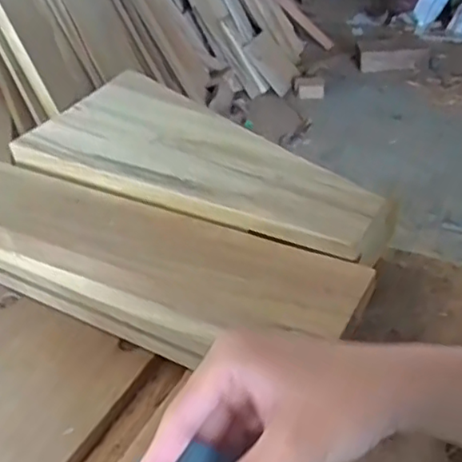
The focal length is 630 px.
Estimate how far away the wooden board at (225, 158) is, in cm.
50.9
